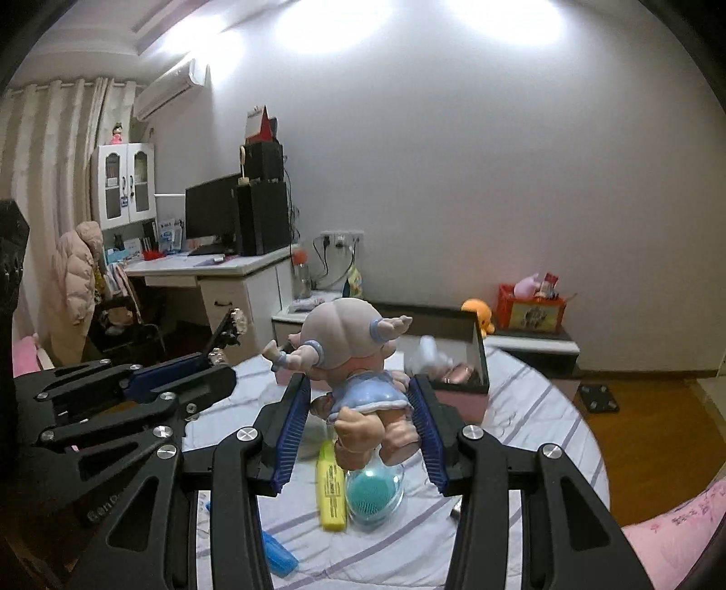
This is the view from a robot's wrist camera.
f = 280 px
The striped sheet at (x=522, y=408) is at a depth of 30 centimetres.
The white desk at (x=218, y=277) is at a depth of 112 centimetres.
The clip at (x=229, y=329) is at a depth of 15 centimetres.
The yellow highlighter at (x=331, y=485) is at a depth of 22 centimetres.
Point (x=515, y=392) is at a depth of 34 centimetres.
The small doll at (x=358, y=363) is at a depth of 11 centimetres.
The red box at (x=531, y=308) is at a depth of 109 centimetres.
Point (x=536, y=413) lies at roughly 29 centimetres from the camera.
